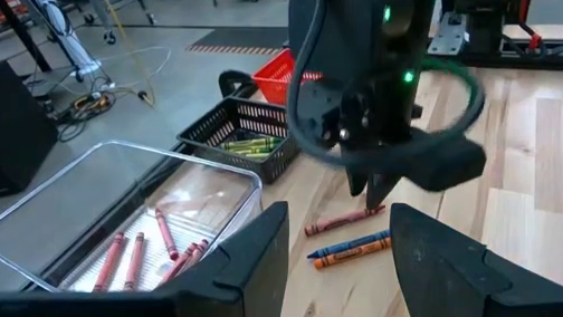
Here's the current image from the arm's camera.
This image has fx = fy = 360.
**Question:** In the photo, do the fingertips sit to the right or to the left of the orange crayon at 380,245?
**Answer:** left

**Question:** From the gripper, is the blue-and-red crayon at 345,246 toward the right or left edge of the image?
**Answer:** right

